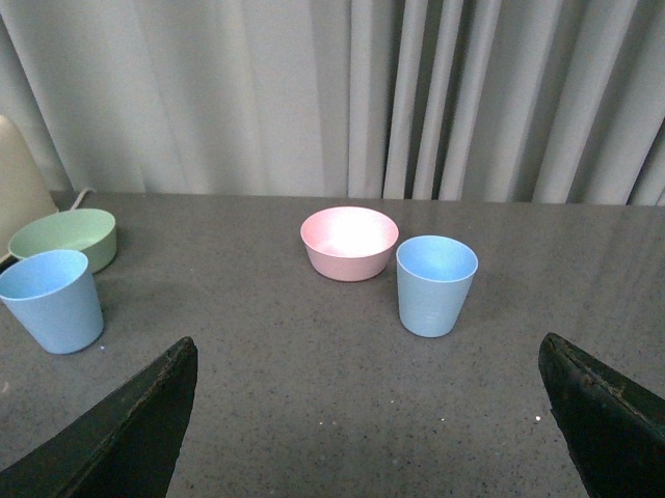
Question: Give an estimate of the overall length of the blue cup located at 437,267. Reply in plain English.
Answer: Estimated 4.0 inches.

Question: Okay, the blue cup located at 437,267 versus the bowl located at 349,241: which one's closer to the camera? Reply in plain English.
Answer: The blue cup is closer.

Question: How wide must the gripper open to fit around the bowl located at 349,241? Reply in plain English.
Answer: 4.4 inches or so.

